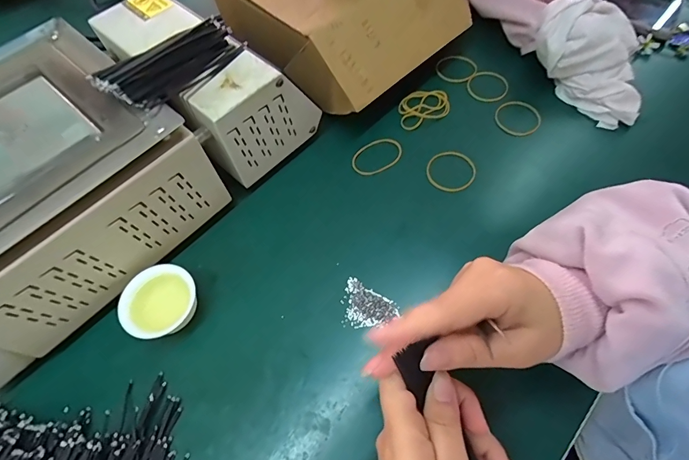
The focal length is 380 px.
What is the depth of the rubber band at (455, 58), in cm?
41.9
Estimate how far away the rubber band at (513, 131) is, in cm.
38.6
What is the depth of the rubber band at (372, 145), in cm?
36.4
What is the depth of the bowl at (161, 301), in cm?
28.9
